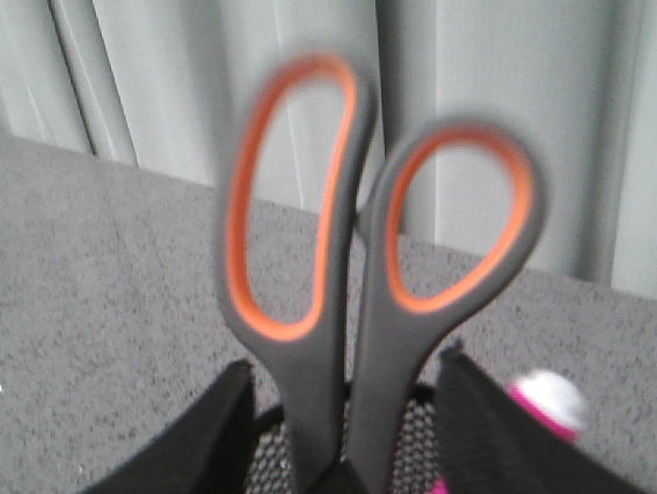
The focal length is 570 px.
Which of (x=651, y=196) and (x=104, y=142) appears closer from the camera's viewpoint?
(x=651, y=196)

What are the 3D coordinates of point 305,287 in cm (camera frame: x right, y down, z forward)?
(-1.5, 2.6, 37.4)

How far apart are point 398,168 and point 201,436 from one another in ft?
0.30

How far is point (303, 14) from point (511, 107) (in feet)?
0.49

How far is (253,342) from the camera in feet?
0.47

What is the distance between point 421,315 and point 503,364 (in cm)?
18.2

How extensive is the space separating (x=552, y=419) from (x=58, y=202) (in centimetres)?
49.1

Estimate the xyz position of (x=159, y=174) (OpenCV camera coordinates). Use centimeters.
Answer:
(-16.1, -6.9, 55.0)

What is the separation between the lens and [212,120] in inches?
19.76

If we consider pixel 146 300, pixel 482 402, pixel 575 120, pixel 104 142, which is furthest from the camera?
pixel 104 142

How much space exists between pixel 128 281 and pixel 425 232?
21.3 centimetres

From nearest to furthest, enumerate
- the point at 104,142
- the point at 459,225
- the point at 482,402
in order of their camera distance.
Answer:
1. the point at 482,402
2. the point at 459,225
3. the point at 104,142

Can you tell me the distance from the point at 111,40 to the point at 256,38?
0.464ft

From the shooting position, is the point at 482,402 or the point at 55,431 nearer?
the point at 482,402

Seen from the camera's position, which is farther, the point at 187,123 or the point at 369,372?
the point at 187,123

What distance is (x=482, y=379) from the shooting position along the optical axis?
0.321ft

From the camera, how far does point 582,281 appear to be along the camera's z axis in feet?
1.18

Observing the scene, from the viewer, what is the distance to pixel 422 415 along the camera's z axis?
0.533 feet

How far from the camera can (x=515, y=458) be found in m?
0.07

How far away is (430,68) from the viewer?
14.03 inches

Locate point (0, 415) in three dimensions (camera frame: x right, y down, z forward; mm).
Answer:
(-162, 83, 290)

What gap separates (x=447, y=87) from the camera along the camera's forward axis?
349mm

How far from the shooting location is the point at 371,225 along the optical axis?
5.76 inches
